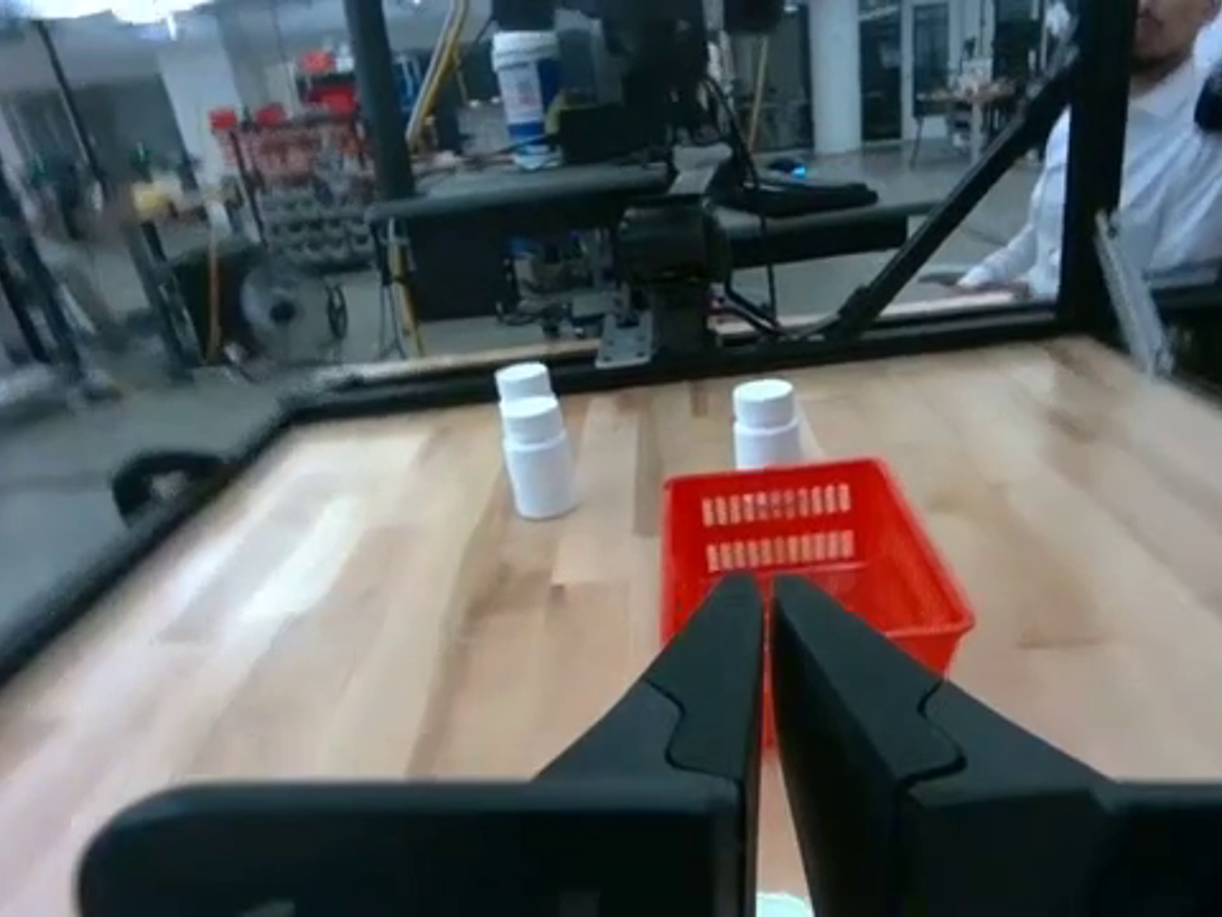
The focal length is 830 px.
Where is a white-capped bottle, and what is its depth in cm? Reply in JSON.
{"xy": [533, 419], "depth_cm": 51.0}
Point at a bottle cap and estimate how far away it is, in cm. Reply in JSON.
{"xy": [765, 398], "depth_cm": 48.0}
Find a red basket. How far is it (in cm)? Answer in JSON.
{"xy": [815, 520], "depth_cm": 41.8}
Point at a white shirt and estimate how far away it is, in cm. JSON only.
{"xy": [1187, 166], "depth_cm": 85.0}
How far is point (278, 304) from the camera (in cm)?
330.4
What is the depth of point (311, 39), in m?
3.48
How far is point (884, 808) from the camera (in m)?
0.06
